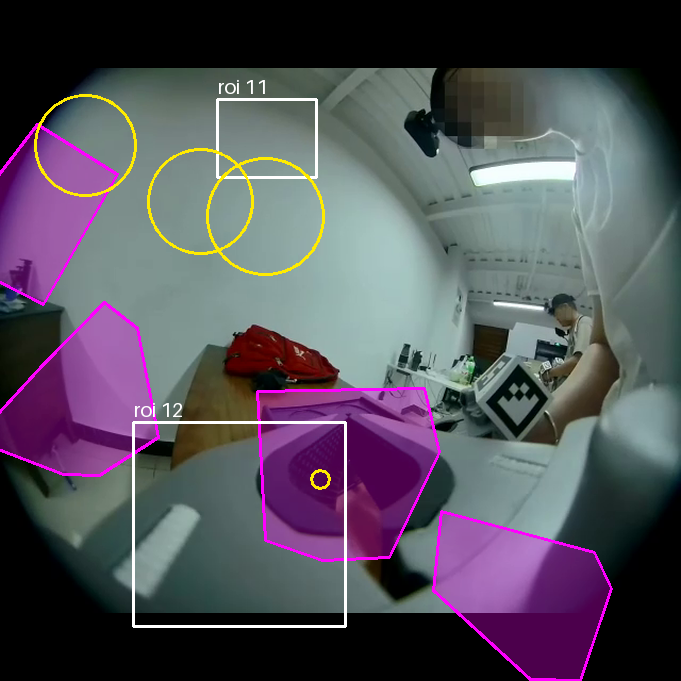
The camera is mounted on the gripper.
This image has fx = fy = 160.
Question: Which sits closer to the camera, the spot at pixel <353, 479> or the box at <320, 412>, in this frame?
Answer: the spot at pixel <353, 479>

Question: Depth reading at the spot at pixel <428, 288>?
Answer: 1.918 m

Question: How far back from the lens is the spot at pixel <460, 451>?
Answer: 0.055 m

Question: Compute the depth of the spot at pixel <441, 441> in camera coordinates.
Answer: 0.066 m

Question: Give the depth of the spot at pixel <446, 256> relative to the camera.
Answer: 2.235 m

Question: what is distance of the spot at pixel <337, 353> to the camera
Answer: 1.178 m

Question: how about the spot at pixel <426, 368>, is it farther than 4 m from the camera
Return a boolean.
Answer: false

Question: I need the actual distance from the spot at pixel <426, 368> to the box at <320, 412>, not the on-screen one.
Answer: 1.657 m

